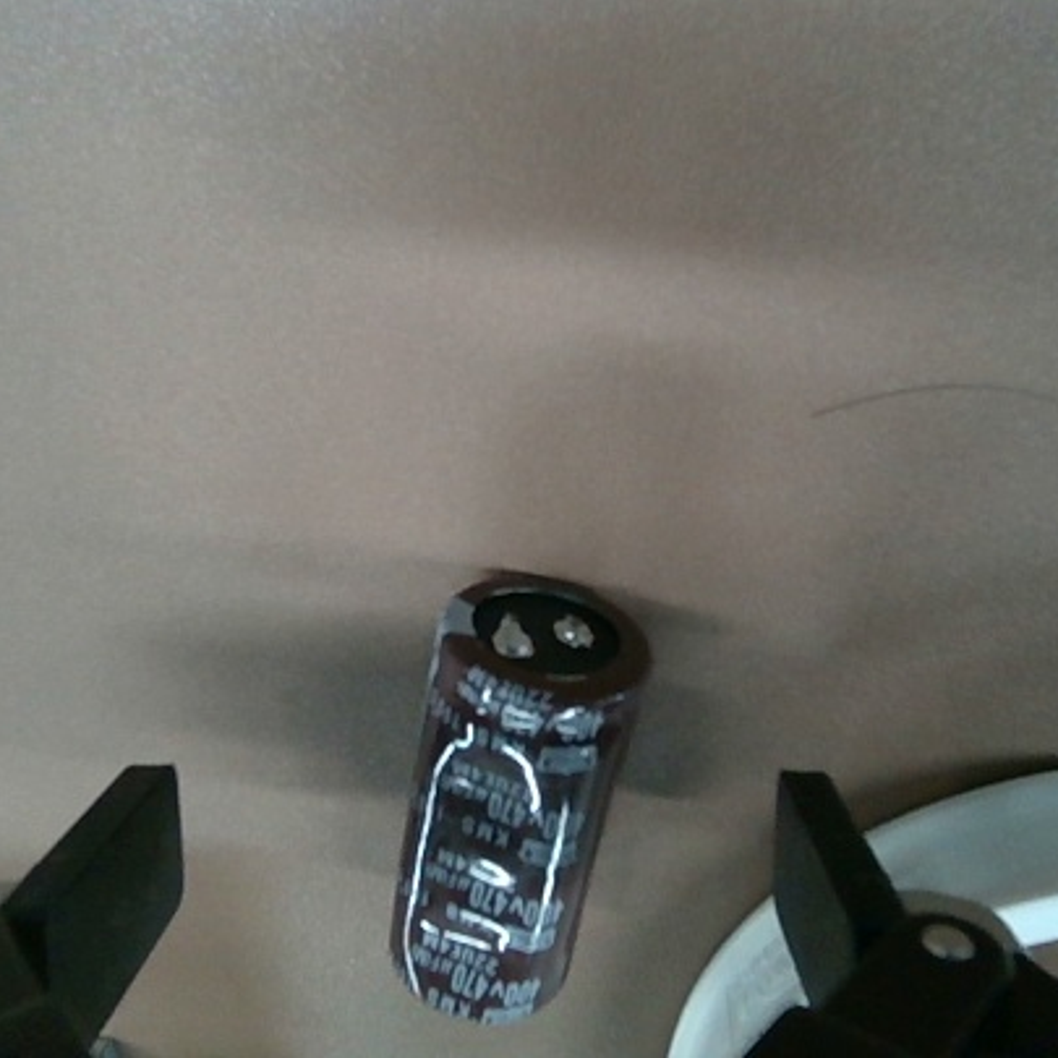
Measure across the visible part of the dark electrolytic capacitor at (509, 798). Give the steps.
Physical size ≈ 2.7 cm
Endpoints: (415, 775), (603, 822)
Apparent size = √((603 - 415)² + (822 - 775)²) = 194 px
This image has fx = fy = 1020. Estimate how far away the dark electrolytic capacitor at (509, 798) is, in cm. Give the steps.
Distance = focal length × physical size / apparent size = 1020 × 2.7 / 194 = 14.2 cm
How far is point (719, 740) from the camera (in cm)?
16.2
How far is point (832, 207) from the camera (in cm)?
13.1
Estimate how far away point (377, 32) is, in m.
0.13
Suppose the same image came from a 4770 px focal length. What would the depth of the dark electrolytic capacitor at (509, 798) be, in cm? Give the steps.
Distance = focal length × physical size / apparent size = 4770 × 2.7 / 194 = 66.4 cm
